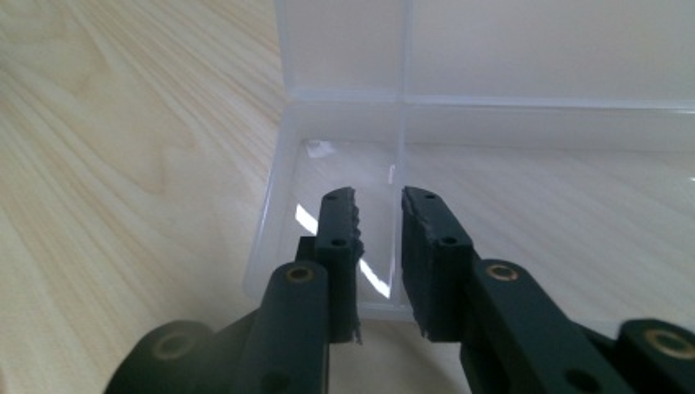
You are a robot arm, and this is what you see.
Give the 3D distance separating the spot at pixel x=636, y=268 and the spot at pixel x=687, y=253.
0.7 inches
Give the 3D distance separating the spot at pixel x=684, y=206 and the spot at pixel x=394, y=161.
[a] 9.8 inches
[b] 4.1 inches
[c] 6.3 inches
b
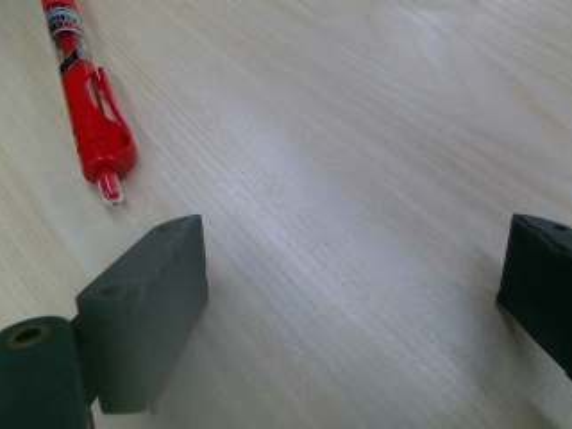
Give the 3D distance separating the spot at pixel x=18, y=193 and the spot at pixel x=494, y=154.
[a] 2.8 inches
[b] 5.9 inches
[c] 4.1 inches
b
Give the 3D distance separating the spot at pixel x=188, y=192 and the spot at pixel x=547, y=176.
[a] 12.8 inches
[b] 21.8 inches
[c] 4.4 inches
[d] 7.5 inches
c
